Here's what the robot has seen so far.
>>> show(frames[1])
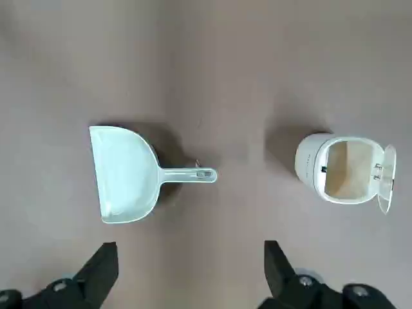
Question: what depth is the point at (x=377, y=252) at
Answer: The depth is 636 mm.

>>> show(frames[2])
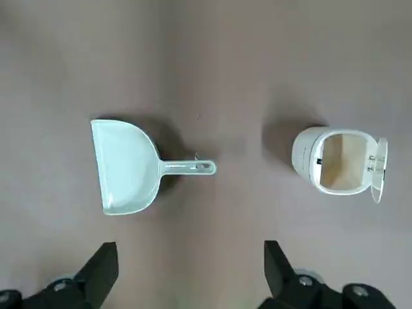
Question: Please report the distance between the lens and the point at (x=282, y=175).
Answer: Approximately 620 mm.

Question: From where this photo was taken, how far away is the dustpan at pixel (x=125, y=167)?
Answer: Roughly 611 mm.

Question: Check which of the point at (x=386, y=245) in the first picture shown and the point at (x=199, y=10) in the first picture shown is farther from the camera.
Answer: The point at (x=386, y=245) in the first picture shown is the farther one.

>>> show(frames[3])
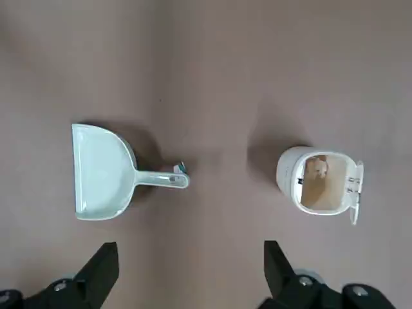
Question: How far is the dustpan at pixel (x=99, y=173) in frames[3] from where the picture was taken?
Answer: Around 613 mm.

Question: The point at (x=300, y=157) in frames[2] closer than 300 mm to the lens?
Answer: nope

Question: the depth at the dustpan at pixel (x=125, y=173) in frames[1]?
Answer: About 596 mm.

